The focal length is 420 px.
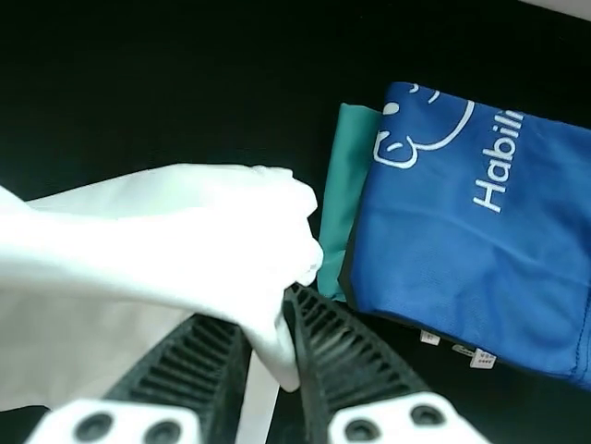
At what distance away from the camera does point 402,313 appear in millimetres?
211

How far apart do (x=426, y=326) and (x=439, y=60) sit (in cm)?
24.9

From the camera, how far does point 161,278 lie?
116 millimetres

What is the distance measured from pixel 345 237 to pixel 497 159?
10.8 centimetres

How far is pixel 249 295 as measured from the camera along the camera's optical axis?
0.12 metres

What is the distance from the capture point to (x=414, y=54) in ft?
1.19

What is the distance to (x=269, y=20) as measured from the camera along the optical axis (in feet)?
1.12

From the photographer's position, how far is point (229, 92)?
0.32m

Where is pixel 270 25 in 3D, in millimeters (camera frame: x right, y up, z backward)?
(-18, 155, -341)

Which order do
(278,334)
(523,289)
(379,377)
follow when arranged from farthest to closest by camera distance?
1. (523,289)
2. (278,334)
3. (379,377)

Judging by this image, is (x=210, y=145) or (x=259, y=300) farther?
(x=210, y=145)

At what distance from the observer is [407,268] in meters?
0.22

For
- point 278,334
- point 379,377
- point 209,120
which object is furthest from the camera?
point 209,120

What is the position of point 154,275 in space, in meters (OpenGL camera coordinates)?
(-0.038, -0.016, -0.117)

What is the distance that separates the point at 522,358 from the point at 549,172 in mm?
118

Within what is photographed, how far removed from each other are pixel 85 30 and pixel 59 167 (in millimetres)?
108

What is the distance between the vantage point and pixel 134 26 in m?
0.32

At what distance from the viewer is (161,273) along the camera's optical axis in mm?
117

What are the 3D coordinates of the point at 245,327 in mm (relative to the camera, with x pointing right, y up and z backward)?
(-13, -30, -113)

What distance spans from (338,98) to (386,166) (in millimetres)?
106

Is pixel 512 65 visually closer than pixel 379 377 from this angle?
No

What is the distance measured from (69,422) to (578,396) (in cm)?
35.4

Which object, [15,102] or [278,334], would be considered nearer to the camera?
[278,334]
